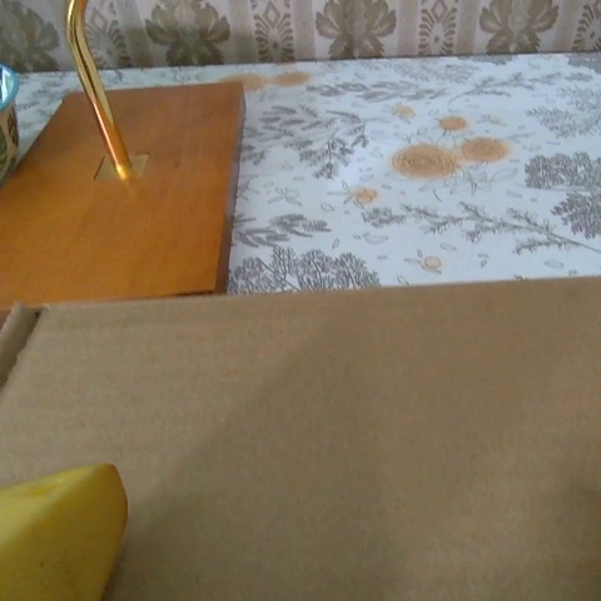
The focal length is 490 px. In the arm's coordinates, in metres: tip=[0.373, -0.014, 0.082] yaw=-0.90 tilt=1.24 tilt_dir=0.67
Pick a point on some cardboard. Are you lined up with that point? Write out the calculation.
Cardboard: at (401, 443)
Going straight down, the gripper lands at: (368, 513)
Gap right in the picture: about 0.008 m
Gap up in the picture: about 0.017 m
Picture right, in the arm's axes = (cos(yaw), sin(yaw)) = (cos(-0.90), sin(-0.90)) = (0.622, -0.783)
Picture up, in the arm's axes = (-sin(yaw), cos(yaw)) = (0.783, 0.622)
Move = gap right * picture right + gap up * picture up = 0.008 * (0.622, -0.783) + 0.017 * (0.783, 0.622) = (0.018, 0.004) m
New position = tip + move = (0.373, -0.014) + (0.018, 0.004) = (0.391, -0.010) m
Distance to move = sqrt(0.018^2 + 0.004^2) = 0.018 m
Lined up (within 0.02 m)? 0.018 < 0.02, so yes
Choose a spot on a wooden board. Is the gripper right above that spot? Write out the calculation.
Wooden board: at (64, 234)
Going straight down, the gripper lands at: (368, 513)
Gap right in the picture: about -0.139 m
Gap up in the picture: about 0.145 m
Picture right, in the arm's axes = (cos(yaw), sin(yaw)) = (cos(-0.90), sin(-0.90)) = (0.622, -0.783)
Picture up, in the arm's axes = (-sin(yaw), cos(yaw)) = (0.783, 0.622)
Move = gap right * picture right + gap up * picture up = -0.139 * (0.622, -0.783) + 0.145 * (0.783, 0.622) = (0.027, 0.199) m
New position = tip + move = (0.373, -0.014) + (0.027, 0.199) = (0.400, 0.185) m
Distance to move = sqrt(0.027^2 + 0.199^2) = 0.201 m
Lined up (within 0.02 m)? 0.201 >= 0.02, so no
